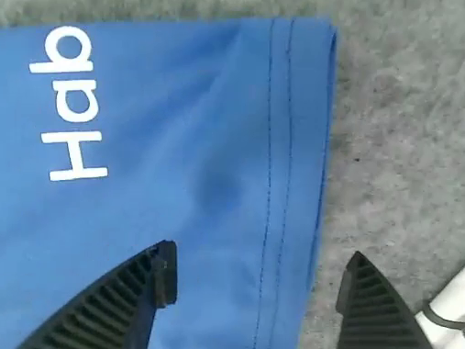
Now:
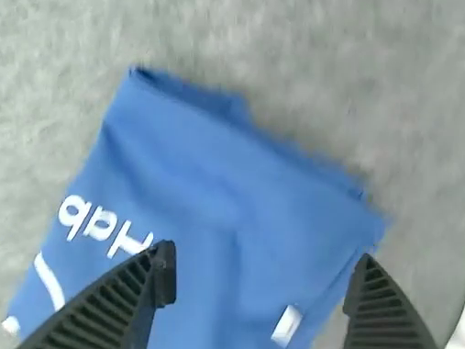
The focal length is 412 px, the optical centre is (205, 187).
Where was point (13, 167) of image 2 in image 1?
out of view
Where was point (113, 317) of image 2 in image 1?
on the gripper
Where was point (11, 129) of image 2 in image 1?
out of view
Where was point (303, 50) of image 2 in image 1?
out of view
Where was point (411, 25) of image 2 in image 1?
out of view
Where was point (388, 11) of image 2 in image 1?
out of view
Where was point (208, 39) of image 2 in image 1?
out of view
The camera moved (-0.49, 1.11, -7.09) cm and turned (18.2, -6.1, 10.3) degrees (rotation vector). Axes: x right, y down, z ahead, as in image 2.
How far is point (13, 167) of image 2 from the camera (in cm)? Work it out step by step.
In image 1: out of view, so can't triangulate
Estimated depth: about 22.9 cm
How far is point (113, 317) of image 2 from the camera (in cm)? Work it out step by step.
In image 1: it moves with the camera, so can't triangulate
Estimated depth: about 9.8 cm
